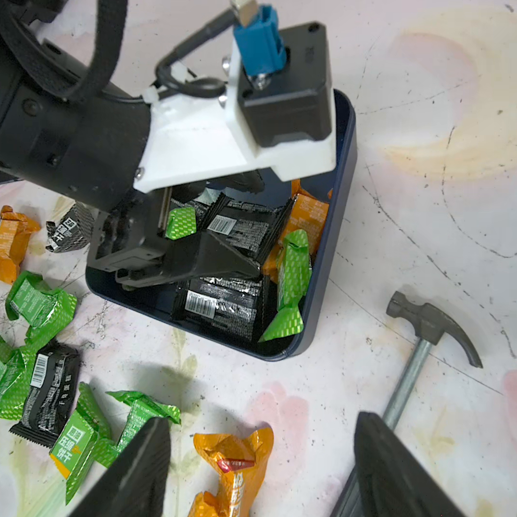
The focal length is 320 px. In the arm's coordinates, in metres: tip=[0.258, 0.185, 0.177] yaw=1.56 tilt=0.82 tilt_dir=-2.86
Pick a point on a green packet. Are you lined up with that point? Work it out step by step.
Green packet: pixel (286, 325)
Spot straight below the gripper: (322, 389)
Error right in the image ≈ -0.012 m
Error up in the image ≈ 0.039 m
Image right, in the arm's axes = (cos(yaw), sin(yaw)) = (cos(1.56), sin(1.56)) = (0.011, 1.000)
Image up, in the arm's axes = (-sin(yaw), cos(yaw)) = (-1.000, 0.011)
Move = error right * image right + error up * image up = -0.012 * (0.011, 1.000) + 0.039 * (-1.000, 0.011) = (-0.039, -0.012) m
Target = tip + move = (0.258, 0.185) + (-0.039, -0.012) = (0.219, 0.173) m
Length of the move = sqrt((-0.039)^2 + (-0.012)^2) = 0.041 m
Lined up (within 0.02 m)? 0.041 >= 0.02, so no
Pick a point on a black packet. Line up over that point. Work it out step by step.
Black packet: pixel (49, 401)
Spot straight below the gripper: (322, 389)
Error right in the image ≈ -0.245 m
Error up in the image ≈ -0.017 m
Image right, in the arm's axes = (cos(yaw), sin(yaw)) = (cos(1.56), sin(1.56)) = (0.011, 1.000)
Image up, in the arm's axes = (-sin(yaw), cos(yaw)) = (-1.000, 0.011)
Move = error right * image right + error up * image up = -0.245 * (0.011, 1.000) + (-0.017) * (-1.000, 0.011) = (0.014, -0.245) m
Target = tip + move = (0.258, 0.185) + (0.014, -0.245) = (0.272, -0.060) m
Length of the move = sqrt(0.014^2 + (-0.245)^2) = 0.245 m
Lined up before moving (within 0.02 m)? 0.245 >= 0.02, so no
